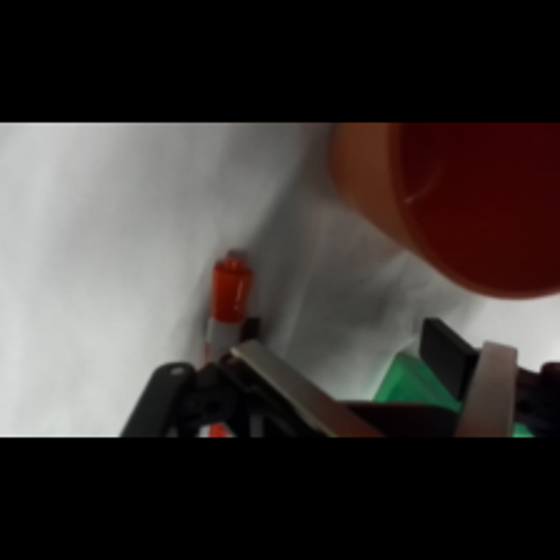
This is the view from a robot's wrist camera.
[INFO] the red pen located at (231, 288) camera depth: 13.8 centimetres
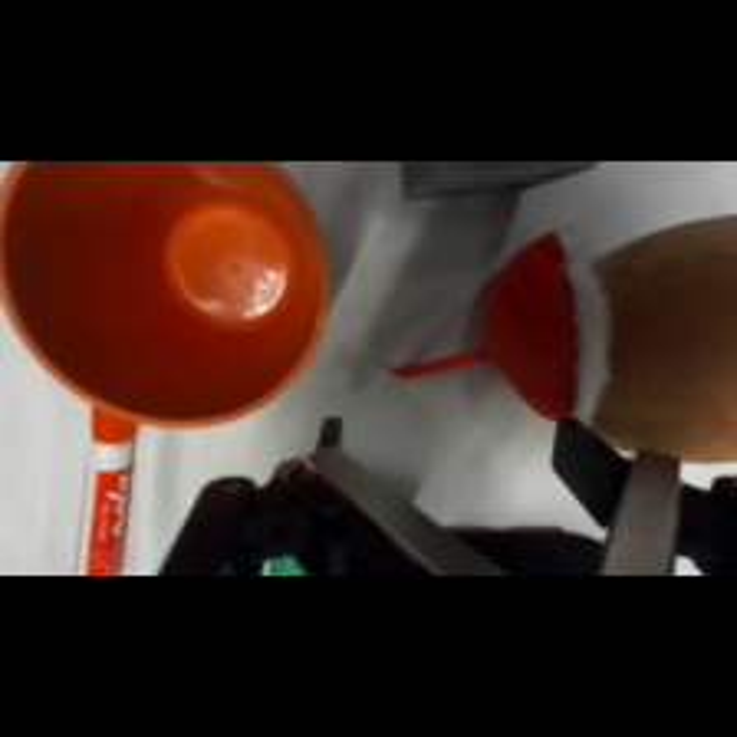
[INFO] point (584, 475) camera depth: 12.6 centimetres
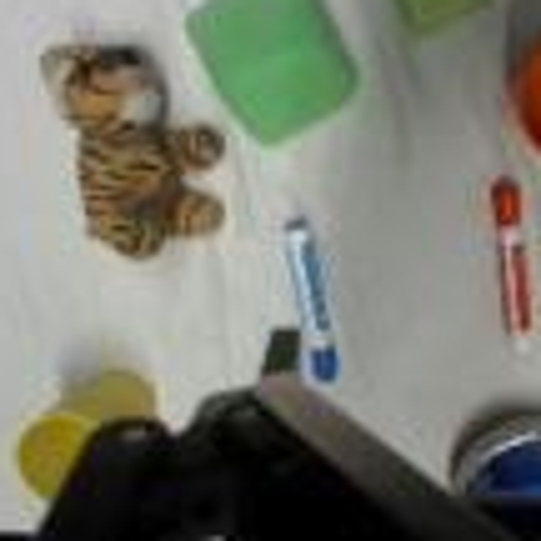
[INFO] the red pen located at (513, 257) camera depth: 40.2 centimetres
